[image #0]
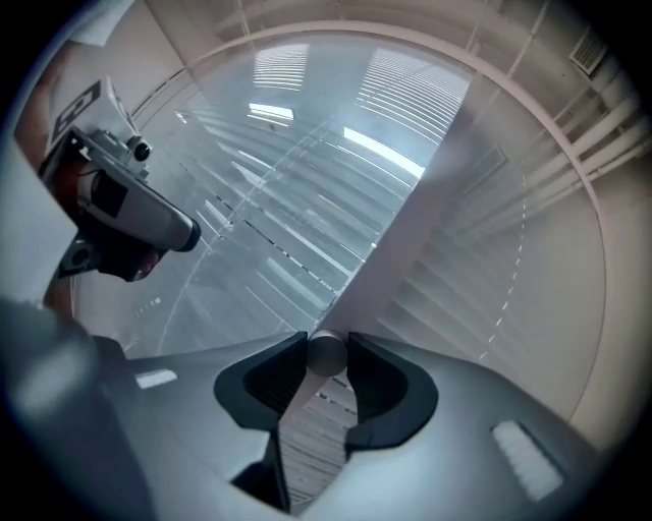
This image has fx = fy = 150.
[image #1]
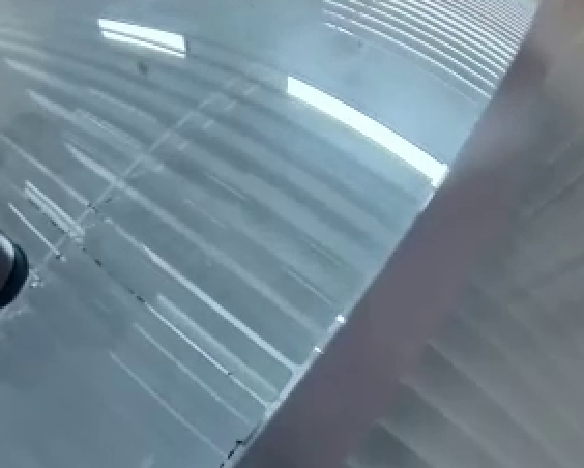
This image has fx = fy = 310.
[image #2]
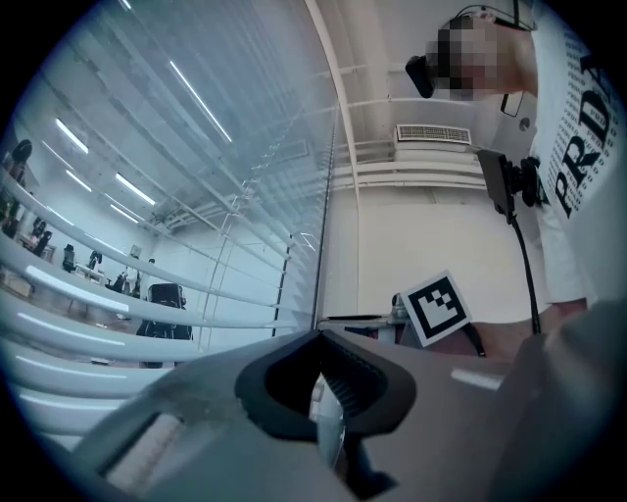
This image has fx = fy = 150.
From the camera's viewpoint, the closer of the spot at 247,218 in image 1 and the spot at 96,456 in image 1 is the spot at 96,456 in image 1.
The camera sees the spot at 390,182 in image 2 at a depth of 156.5 cm.
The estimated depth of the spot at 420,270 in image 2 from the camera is 140.4 cm.
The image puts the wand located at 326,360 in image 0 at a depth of 10.2 cm.
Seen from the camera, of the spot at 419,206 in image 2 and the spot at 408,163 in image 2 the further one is the spot at 419,206 in image 2.
